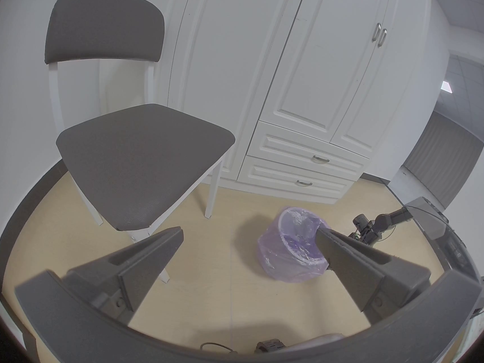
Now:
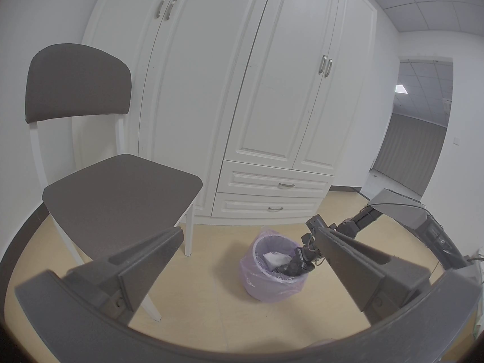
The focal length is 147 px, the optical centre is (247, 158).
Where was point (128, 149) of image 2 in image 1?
[156, 99]
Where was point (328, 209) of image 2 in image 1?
[355, 196]
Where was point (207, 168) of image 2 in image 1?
[240, 125]
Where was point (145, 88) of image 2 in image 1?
[179, 36]
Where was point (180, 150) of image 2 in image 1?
[213, 104]
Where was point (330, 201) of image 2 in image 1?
[358, 188]
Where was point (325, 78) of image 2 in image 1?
[378, 47]
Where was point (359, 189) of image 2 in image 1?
[387, 182]
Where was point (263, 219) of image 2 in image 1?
[289, 192]
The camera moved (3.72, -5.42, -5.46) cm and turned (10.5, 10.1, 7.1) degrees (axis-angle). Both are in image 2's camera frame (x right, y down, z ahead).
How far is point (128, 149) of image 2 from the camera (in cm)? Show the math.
In image 1: (156, 99)
Lens distortion: too large to triangulate
Depth by eye ≈ 55.7 cm
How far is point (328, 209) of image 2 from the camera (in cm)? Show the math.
In image 1: (355, 196)
Lens distortion: too large to triangulate
Depth by eye ≈ 138.5 cm
